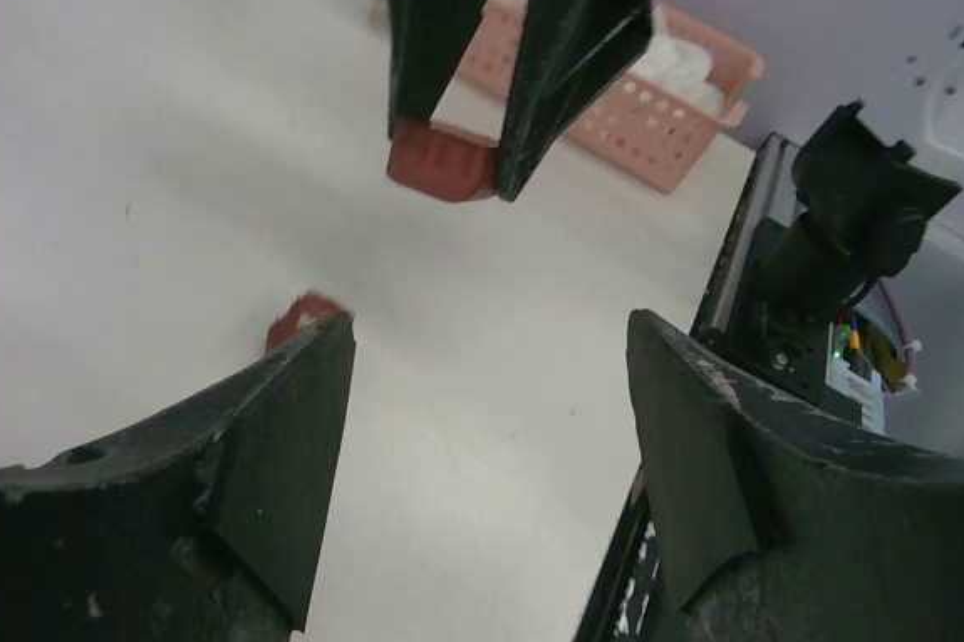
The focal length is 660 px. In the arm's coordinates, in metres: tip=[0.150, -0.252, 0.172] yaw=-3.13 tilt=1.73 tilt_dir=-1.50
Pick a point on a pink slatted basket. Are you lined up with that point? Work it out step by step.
Pink slatted basket: at (646, 131)
Going straight down, the gripper lands at: (355, 601)
Offset right in the picture ≈ 0.174 m
Offset up in the picture ≈ 0.368 m
Picture right, in the arm's axes = (cos(yaw), sin(yaw)) = (cos(-3.13), sin(-3.13)) = (-1.000, -0.012)
Picture up, in the arm's axes = (-sin(yaw), cos(yaw)) = (0.012, -1.000)
Move = offset right × picture right + offset up × picture up = 0.174 × (-1.000, -0.012) + 0.368 × (0.012, -1.000) = (-0.170, -0.370) m
Target = tip + move = (0.150, -0.252) + (-0.170, -0.370) = (-0.020, -0.622) m
Distance to move = √((-0.170)² + (-0.370)²) = 0.407 m
Lined up (within 0.02 m)? 0.407 ≥ 0.02, so no
